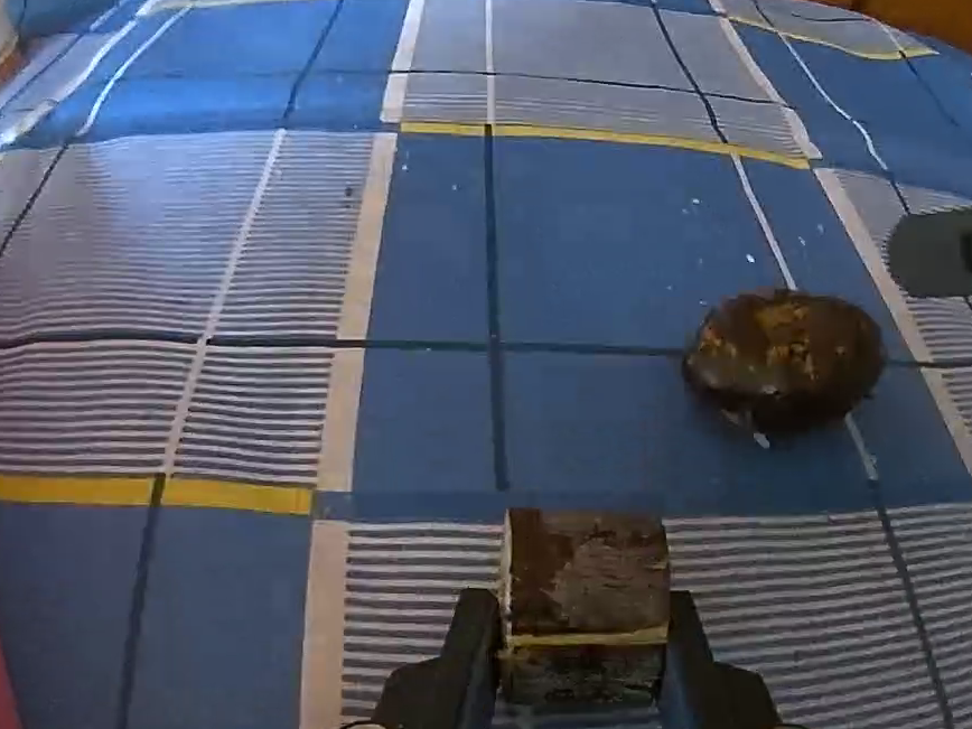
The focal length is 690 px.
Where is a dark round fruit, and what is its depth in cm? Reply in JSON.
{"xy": [785, 360], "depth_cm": 15.2}
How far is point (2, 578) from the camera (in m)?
0.11
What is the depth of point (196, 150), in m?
0.21
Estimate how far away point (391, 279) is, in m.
0.19
